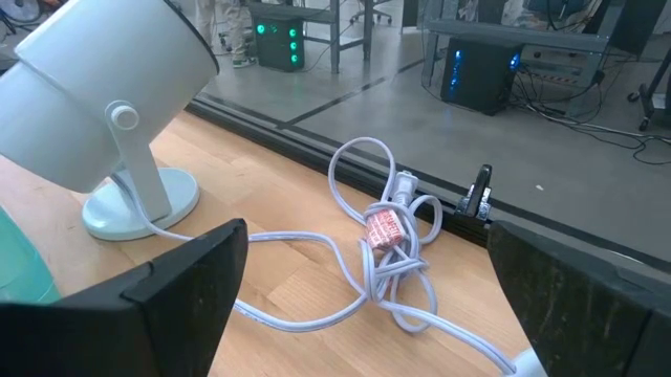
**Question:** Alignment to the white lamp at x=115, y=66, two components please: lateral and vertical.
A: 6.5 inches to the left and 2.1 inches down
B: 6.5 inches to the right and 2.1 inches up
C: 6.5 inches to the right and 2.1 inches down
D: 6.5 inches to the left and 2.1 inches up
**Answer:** D: 6.5 inches to the left and 2.1 inches up

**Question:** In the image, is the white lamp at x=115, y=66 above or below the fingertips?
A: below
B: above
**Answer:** B: above

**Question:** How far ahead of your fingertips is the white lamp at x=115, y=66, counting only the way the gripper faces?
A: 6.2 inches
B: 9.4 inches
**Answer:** A: 6.2 inches

